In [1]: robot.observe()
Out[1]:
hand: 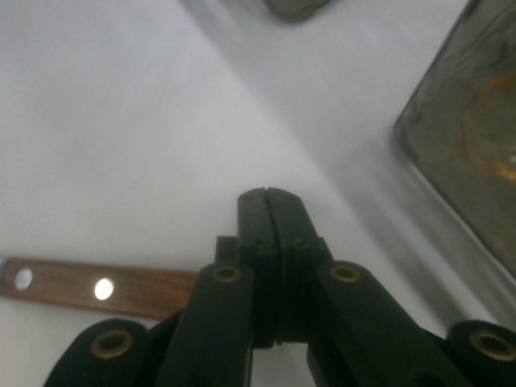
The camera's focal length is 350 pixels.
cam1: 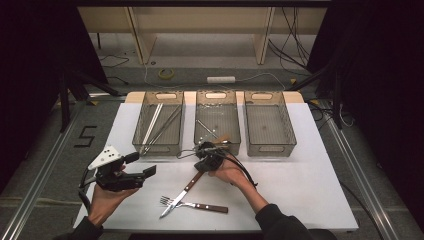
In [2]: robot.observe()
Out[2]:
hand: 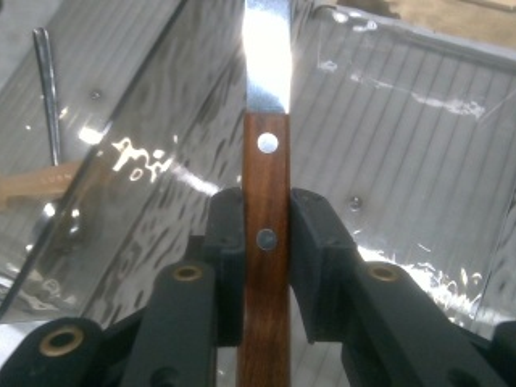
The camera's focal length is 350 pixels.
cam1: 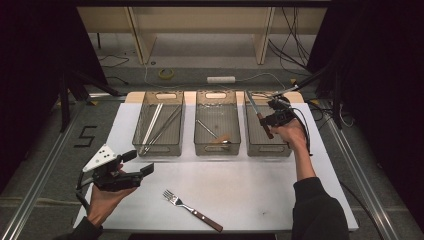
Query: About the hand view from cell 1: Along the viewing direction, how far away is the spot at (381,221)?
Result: The spot at (381,221) sits 11.1cm from the camera.
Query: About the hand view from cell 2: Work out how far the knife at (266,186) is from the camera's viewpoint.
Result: From the lens, the knife at (266,186) is about 8.5cm away.
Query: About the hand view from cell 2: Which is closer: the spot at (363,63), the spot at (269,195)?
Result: Of the spot at (363,63) and the spot at (269,195), the shallower in depth is the spot at (269,195).
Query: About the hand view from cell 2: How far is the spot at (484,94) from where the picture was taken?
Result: Along the camera's viewing axis, the spot at (484,94) is 22.2cm out.
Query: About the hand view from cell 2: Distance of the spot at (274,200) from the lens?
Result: Relative to the camera, the spot at (274,200) sits at a depth of 8.6cm.
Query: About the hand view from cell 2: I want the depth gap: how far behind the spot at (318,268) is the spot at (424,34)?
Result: Seen from the camera, the spot at (424,34) lies further off than the spot at (318,268) by about 16.4cm.
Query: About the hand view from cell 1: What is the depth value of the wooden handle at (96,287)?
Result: From where the picture was taken, the wooden handle at (96,287) is about 10.3cm away.
